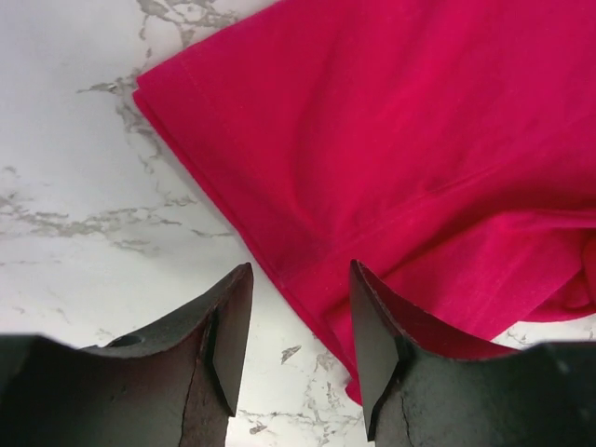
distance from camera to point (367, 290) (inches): 4.4
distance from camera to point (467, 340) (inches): 2.9
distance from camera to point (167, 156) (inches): 5.6
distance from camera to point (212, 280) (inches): 6.7
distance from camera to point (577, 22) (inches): 5.5
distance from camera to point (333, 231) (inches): 6.3
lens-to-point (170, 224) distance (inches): 6.1
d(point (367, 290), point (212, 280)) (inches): 3.3
